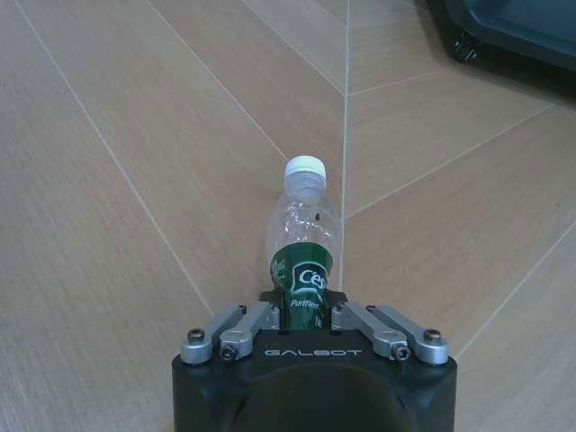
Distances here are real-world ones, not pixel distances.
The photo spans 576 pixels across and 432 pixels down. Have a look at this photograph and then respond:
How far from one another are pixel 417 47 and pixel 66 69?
52.1 cm

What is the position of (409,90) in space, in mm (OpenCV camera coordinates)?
(177, -180, 491)

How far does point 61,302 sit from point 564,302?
42.1cm

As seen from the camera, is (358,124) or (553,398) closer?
(553,398)

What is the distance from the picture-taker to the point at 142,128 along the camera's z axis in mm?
319

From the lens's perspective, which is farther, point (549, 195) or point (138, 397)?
point (549, 195)

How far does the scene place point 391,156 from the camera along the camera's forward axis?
1.284 feet

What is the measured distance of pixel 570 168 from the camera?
48.1 centimetres

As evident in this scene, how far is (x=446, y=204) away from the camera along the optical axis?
14.50 inches

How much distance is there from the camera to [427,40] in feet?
2.021

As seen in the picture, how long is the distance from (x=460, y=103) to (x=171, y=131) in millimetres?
412

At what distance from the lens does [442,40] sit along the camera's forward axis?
0.631 meters

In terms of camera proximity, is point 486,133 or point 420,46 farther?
point 420,46

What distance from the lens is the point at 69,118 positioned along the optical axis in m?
0.304

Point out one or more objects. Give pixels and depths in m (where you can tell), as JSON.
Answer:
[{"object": "parquet", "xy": [135, 180], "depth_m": 0.284}, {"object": "green-labelled bottle", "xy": [304, 236]}]

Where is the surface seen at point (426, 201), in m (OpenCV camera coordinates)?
(0.148, -0.018, 0.363)

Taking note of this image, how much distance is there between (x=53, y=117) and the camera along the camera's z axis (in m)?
0.300

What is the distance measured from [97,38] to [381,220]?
0.355m
